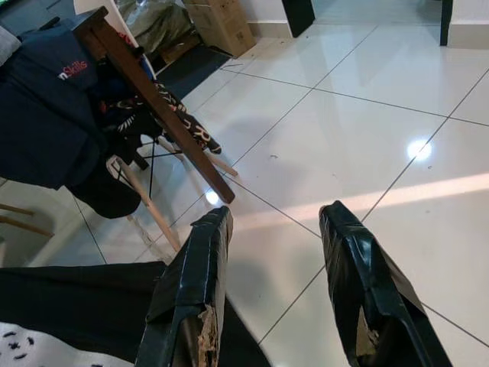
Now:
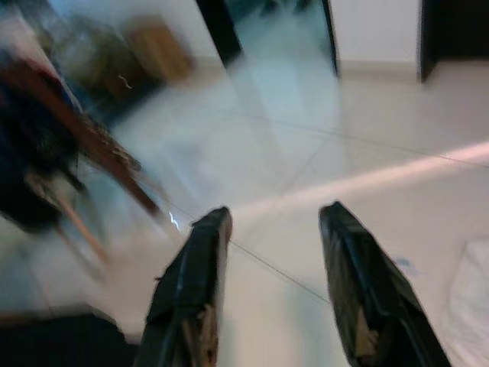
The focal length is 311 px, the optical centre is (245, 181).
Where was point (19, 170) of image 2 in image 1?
[103, 154]
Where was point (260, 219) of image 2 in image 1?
[360, 217]
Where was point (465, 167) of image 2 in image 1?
out of view
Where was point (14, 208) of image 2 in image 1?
[94, 193]
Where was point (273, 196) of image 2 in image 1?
[374, 190]
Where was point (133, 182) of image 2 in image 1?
[211, 166]
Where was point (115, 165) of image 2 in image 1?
[195, 148]
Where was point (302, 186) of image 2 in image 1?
[413, 181]
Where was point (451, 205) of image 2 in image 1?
out of view
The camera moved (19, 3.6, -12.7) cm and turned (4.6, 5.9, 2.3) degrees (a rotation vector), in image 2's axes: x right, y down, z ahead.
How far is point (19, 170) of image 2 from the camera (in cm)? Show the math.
Same point in image 1: (103, 154)
Lens distortion: small
Corrected for the turn = (103, 154) rotated by (-4.6, -5.9, -2.3) degrees = (62, 185)
Disparity in x = 62 - 19 = 43 px
Pixels from centre = 62 - 245 = -183 px
Depth = (focal length × move right - pixels from centre × move ahead) / disparity = (311 × 19 - (-183) × (-12.7)) / 43 = (5909 - 2324.1) / 43 = 3584.9 / 43 = 83.4 cm
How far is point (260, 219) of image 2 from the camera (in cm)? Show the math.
Same point in image 1: (360, 217)
Lens distortion: small
Corrected for the turn = (360, 217) rotated by (-4.6, -5.9, -2.3) degrees = (328, 237)
Disparity in x = 328 - 260 = 68 px
Pixels from centre = 328 - 245 = 83 px
Depth = (focal length × move right - pixels from centre × move ahead) / disparity = (311 × 19 - 83 × (-12.7)) / 68 = (5909 - (-1054.1)) / 68 = 6963.1 / 68 = 102.4 cm
